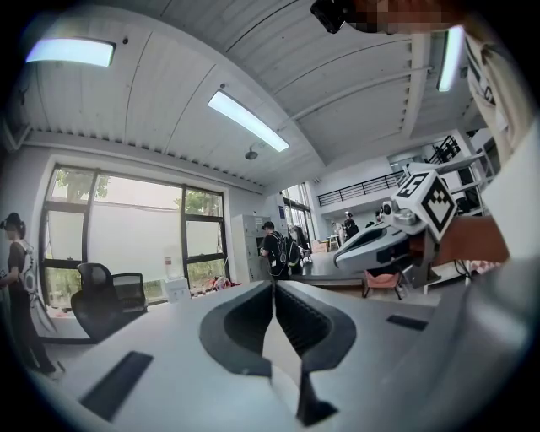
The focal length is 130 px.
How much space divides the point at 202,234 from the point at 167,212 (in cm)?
84.2

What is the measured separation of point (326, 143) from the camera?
7.310ft

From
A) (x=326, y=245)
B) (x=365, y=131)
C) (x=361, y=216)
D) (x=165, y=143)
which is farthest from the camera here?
(x=361, y=216)

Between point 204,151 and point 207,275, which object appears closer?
point 204,151

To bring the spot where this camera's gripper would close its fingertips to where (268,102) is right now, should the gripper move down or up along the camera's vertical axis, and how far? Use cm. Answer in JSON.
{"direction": "up", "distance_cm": 135.6}

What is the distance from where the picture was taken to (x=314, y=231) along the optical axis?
22.121ft

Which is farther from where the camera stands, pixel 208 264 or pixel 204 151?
pixel 208 264

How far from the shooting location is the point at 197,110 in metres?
1.219

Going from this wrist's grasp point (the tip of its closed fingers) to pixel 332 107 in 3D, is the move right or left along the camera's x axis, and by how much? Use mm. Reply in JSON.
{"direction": "right", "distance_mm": 868}

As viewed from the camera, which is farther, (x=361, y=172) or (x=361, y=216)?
(x=361, y=216)

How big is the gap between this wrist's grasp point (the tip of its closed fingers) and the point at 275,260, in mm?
2109

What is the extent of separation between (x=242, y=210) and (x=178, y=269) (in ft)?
6.490

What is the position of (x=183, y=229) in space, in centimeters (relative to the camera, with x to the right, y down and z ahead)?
(-173.0, 25.6, 220.2)

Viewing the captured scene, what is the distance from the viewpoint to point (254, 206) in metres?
3.535

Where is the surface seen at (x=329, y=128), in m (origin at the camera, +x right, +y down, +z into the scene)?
(1.000, -1.530, 1.829)

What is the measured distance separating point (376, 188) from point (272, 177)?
20.075 feet

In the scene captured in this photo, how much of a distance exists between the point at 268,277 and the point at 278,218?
212.3 centimetres

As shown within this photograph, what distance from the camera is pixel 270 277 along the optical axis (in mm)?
2741

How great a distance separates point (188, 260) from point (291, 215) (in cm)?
429.6

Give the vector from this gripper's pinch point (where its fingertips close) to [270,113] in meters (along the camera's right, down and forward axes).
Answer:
(-0.025, -1.502, 1.379)

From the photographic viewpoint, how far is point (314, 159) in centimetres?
272.2

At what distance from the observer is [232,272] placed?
2.619 m

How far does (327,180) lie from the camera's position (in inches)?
282.47

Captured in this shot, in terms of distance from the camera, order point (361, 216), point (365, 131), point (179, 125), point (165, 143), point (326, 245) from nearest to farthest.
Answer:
point (179, 125) → point (165, 143) → point (365, 131) → point (326, 245) → point (361, 216)

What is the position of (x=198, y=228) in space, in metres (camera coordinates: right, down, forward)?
(-1.565, 0.243, 2.508)

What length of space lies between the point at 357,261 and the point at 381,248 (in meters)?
0.038

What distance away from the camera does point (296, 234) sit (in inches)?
184.83
